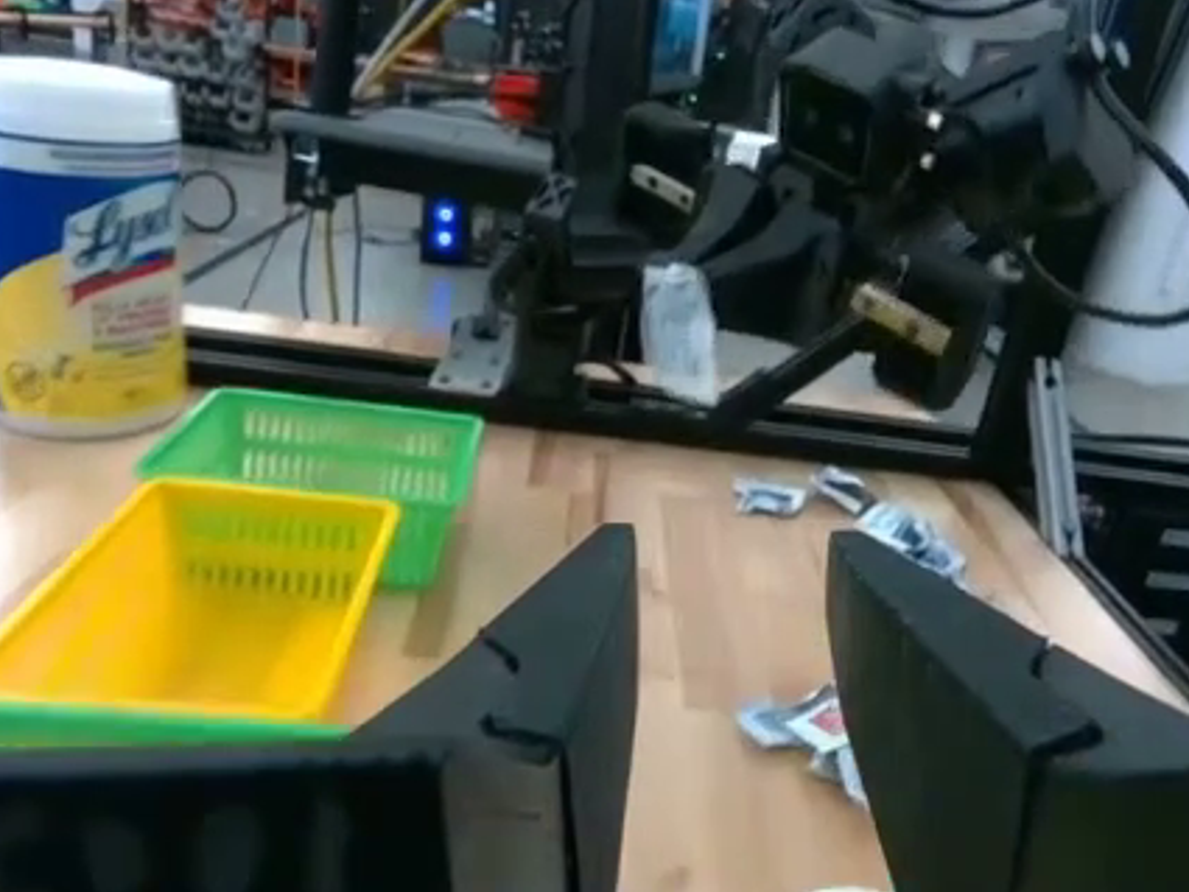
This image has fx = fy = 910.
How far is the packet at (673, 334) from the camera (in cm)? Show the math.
Physical size ≈ 2.9 cm
Edges: (642, 334), (717, 334)
Size in the image = 717 - 642 = 75 px
Distance = focal length * physical size / size in the image = 910 * 2.9 / 75 = 35.2 cm
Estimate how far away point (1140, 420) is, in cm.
339.1
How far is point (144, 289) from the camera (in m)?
0.541
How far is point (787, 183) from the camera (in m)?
0.371
